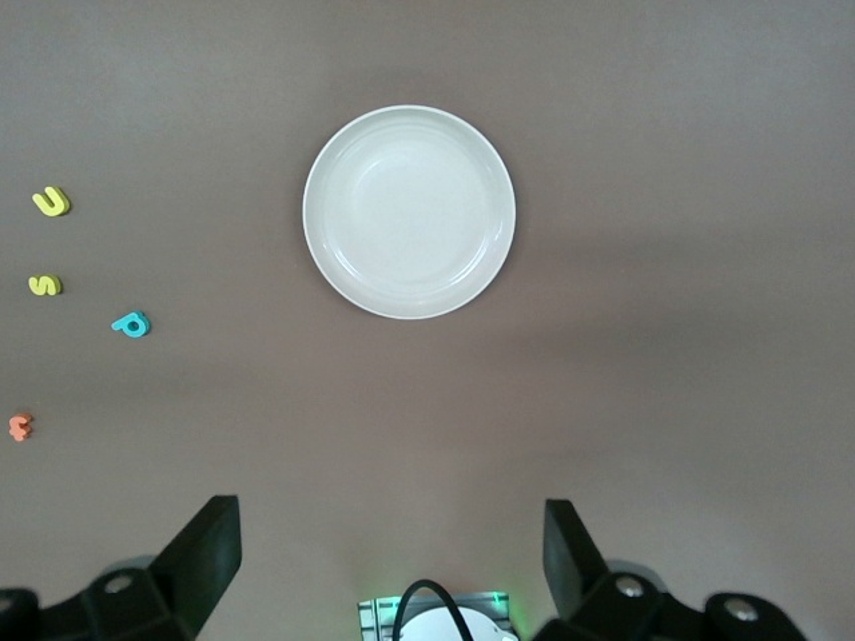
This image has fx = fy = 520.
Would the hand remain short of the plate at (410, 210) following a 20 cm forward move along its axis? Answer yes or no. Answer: yes
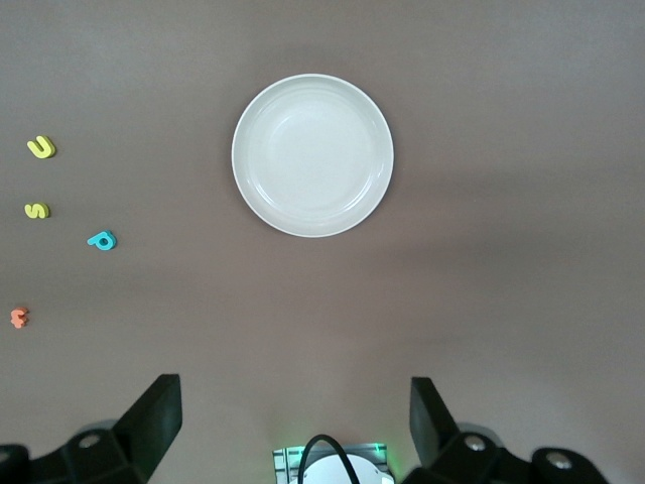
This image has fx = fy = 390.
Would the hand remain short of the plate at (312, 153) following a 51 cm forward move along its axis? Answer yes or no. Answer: no
